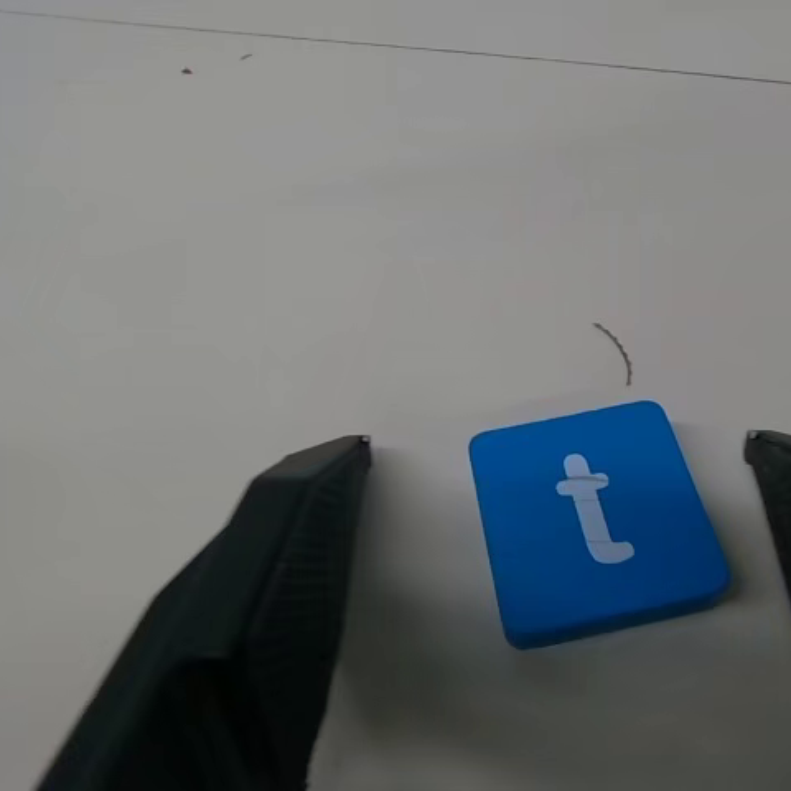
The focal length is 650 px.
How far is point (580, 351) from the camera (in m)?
0.133
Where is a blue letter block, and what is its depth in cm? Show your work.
Pixel: (597, 521)
Edge pixels: (579, 414), (621, 627)
Size in pixels = sqrt((621 - 579)^2 + (627 - 414)^2) = 217 px
Physical size: about 3.4 cm
Depth = focal length * physical size / size in pixels = 650 * 3.4 / 217 = 10.2 cm
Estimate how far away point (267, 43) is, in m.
0.215
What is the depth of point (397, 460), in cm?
11.8
